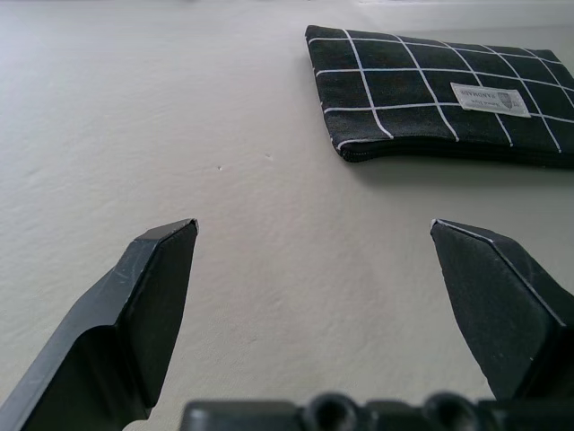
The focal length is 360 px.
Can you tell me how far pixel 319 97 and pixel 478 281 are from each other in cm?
17.7

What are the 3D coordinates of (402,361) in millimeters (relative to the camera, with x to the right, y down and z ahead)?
(48, 62, 150)

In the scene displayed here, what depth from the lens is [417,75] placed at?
0.240 meters

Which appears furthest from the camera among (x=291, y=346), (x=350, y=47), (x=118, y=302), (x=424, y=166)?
(x=350, y=47)

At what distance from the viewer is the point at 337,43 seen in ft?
0.822

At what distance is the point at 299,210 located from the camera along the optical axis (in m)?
0.186

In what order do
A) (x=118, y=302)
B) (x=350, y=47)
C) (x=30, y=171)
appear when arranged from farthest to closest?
(x=350, y=47), (x=30, y=171), (x=118, y=302)

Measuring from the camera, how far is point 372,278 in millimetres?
170

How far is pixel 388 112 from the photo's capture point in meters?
0.218

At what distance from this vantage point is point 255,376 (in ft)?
0.451

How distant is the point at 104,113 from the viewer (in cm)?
20.2

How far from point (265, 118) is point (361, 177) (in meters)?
0.070

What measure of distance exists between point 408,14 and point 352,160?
21.7cm

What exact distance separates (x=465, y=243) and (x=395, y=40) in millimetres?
223

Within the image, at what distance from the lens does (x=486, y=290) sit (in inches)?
3.02

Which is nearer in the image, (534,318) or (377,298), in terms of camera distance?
(534,318)

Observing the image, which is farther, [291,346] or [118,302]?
[291,346]

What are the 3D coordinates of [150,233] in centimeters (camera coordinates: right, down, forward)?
(-3.3, 0.4, 8.5)

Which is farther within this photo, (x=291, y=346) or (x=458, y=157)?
(x=458, y=157)

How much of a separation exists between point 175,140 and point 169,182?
30mm

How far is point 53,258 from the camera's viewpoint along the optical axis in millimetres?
151

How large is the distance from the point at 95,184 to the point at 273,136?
0.100 m

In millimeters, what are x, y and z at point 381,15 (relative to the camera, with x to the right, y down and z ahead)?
(86, -185, 324)
